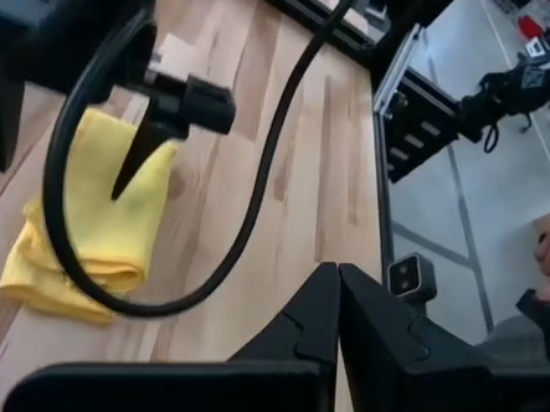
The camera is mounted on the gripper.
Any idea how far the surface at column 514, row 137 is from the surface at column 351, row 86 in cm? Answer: 358.9 centimeters
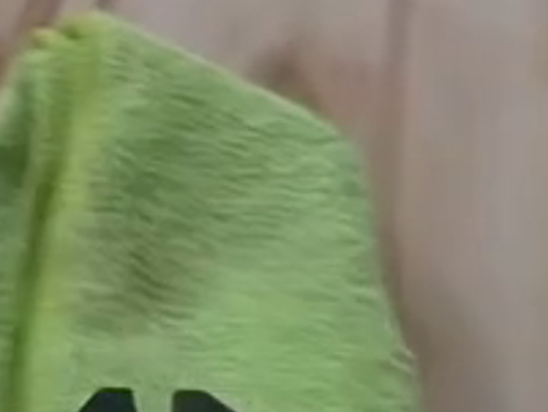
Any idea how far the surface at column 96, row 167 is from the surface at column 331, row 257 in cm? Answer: 5.5 centimeters
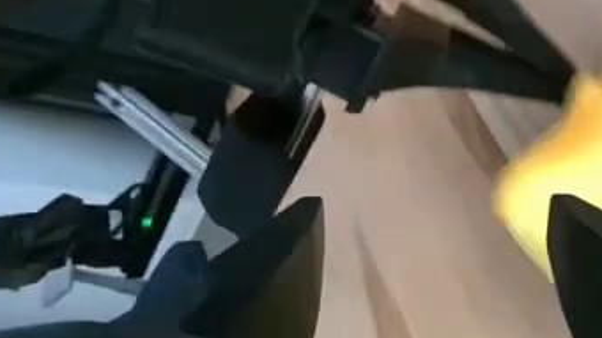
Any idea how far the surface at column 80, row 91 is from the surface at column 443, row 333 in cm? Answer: 39.4 centimeters
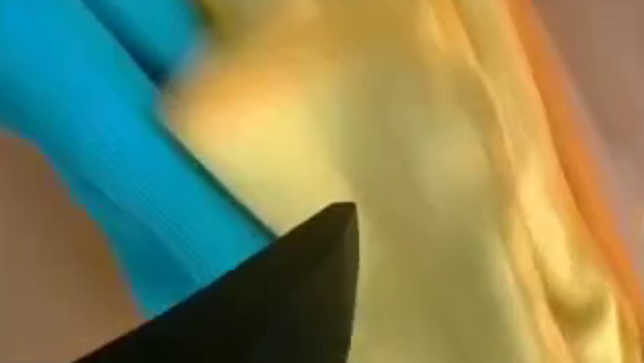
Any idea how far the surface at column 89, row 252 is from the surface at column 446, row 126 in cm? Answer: 16.0 centimeters
